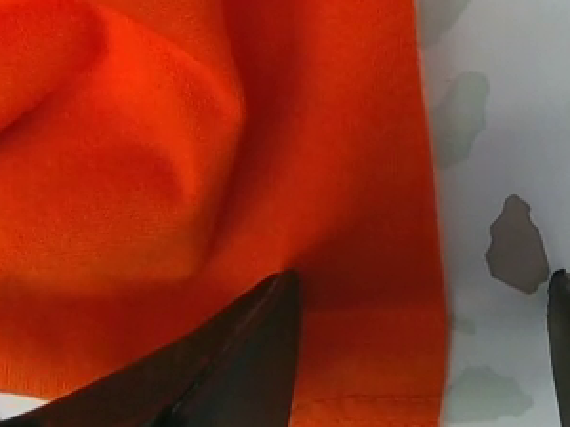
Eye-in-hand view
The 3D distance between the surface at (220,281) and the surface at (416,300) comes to 39 mm.
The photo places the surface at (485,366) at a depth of 154 mm.
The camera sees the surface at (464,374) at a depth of 156 mm.
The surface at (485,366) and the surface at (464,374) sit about 5 mm from each other.
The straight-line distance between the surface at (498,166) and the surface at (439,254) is 21 mm.
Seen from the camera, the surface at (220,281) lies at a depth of 151 mm.
